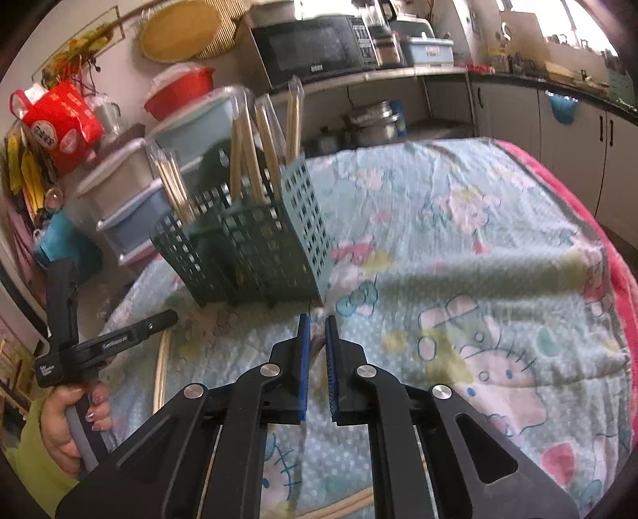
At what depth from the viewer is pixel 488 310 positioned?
15.8 centimetres

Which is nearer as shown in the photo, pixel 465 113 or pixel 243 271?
pixel 243 271

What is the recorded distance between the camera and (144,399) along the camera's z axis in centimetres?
18.5

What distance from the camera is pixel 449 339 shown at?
6.11 inches

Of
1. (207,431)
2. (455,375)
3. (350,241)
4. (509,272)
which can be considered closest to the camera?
(207,431)

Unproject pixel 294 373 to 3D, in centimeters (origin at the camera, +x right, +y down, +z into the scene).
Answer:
(-0.7, 3.7, 7.6)

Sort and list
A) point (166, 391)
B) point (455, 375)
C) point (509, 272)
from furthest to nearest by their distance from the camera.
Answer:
point (166, 391)
point (509, 272)
point (455, 375)

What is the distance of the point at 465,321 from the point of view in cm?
16.1

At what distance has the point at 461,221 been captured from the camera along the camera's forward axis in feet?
0.809

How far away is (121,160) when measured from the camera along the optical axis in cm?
54.7

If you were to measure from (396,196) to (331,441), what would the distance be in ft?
1.019

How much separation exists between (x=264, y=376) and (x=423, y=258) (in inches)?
7.79

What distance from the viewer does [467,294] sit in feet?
0.574

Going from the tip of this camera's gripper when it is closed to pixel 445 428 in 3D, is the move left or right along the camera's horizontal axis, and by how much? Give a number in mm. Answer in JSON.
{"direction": "right", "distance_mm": 32}

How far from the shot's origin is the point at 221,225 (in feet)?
0.619

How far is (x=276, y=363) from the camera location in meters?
0.082

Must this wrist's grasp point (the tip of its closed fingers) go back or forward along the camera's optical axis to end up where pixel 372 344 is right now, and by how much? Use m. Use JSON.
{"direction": "forward", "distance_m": 0.046}

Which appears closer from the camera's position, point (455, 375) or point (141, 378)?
point (455, 375)

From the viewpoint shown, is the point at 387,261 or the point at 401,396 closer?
the point at 401,396

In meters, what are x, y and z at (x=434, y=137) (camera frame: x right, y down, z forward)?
(0.571, -0.605, 0.974)

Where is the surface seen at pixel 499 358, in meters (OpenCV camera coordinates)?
(0.129, 0.067, 0.127)

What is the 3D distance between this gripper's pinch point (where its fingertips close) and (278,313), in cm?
11.1

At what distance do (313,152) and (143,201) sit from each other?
29.21 inches

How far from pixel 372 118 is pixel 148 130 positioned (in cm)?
95.4

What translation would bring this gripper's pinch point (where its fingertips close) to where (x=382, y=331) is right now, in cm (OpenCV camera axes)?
(5.1, 1.8, 5.2)

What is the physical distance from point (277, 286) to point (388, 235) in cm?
13.6
